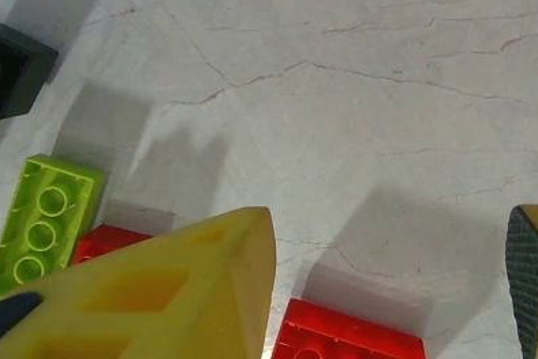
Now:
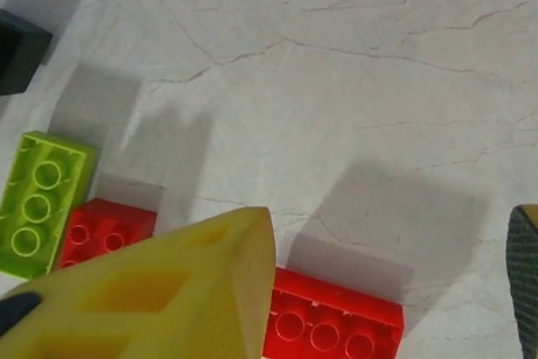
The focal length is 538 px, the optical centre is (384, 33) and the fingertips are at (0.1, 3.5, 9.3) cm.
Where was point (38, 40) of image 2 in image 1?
[44, 59]
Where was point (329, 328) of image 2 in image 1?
out of view
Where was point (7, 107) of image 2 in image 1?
[9, 128]
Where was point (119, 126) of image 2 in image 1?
[128, 149]
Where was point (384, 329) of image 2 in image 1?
out of view
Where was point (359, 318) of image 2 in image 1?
[379, 355]
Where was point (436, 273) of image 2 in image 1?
[456, 305]
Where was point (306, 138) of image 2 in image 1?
[325, 164]
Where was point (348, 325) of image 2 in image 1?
out of view
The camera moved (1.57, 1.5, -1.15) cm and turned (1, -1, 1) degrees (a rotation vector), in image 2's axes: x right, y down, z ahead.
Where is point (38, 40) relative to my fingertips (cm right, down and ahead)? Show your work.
Match in image 1: (44, 59)
Lens distortion: small
With the camera's turn undone = (44, 59) rotated by (-1, 1, -1) degrees = (57, 74)
Disparity in y = 74 - 40 = 34 px
Pixels from centre = 74 - 33 = 41 px
Depth = (focal length * move down - pixels from centre * move ahead) / disparity = (538 * 1.5 - 41 * (-1.15)) / 34 = (807 - (-47.15)) / 34 = 854.15 / 34 = 25.1 cm
Right of the camera ~ -16.3 cm
Down from the camera ~ 0.3 cm
Offset = (right, down, depth) - fingertips = (-16.3, 0.3, 25.1) - (0.1, 3.5, 9.3) = (-16.4, -3.2, 15.8) cm
Between the fingers? no
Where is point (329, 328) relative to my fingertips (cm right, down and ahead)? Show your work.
Match in image 1: out of view, so can't triangulate
Depth ~ 23.5 cm
Right of the camera = (x - centre x) * depth / focal length = (329 - 384) * 23.5 / 538 = -2.4 cm
Down from the camera = (y - centre y) * depth / focal length = (328 - 33) * 23.5 / 538 = 12.9 cm
Offset = (right, down, depth) - fingertips = (-2.4, 12.9, 23.5) - (0.1, 3.5, 9.3) = (-2.5, 9.4, 14.2) cm
Between the fingers? no
